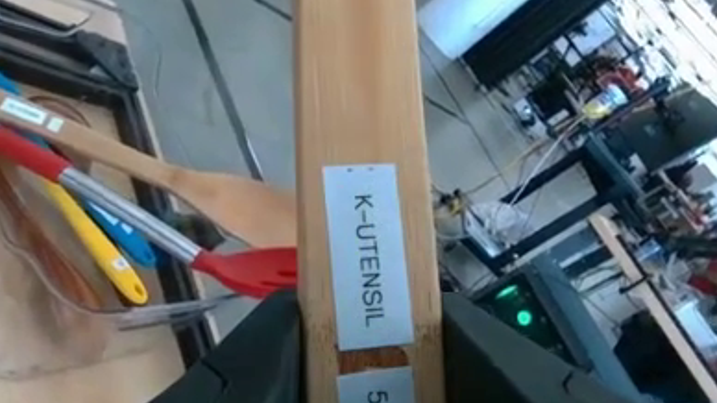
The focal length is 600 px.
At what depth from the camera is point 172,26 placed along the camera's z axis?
2691mm

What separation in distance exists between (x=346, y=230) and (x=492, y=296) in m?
2.87

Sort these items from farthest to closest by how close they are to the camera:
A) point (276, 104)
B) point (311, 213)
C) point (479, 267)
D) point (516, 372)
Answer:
point (479, 267)
point (276, 104)
point (311, 213)
point (516, 372)

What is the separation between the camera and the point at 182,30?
2.73 m

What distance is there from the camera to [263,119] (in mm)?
2830

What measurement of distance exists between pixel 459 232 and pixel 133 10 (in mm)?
2150

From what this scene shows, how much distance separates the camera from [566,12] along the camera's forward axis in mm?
4823

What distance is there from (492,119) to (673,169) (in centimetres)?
231.8

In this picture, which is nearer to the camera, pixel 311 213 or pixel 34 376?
pixel 311 213

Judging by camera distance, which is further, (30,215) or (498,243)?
(498,243)

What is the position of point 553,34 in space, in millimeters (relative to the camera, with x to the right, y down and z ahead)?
(1514, -1308, 4860)

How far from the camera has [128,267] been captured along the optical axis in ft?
1.39

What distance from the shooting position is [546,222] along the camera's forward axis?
3613 mm

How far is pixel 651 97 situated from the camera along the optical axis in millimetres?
3344

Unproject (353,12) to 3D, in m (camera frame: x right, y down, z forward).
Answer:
(-0.001, -0.033, 0.105)

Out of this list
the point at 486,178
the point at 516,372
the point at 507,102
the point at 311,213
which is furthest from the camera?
the point at 507,102

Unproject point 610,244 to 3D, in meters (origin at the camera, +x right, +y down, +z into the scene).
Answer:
(1.124, 0.196, 2.783)

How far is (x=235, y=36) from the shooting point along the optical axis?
3.13 m

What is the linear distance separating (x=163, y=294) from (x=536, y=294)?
249.0 cm

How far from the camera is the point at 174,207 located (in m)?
0.51

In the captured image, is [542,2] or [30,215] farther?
[542,2]

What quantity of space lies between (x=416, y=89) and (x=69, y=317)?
14.42 inches

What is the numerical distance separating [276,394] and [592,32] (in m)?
5.05
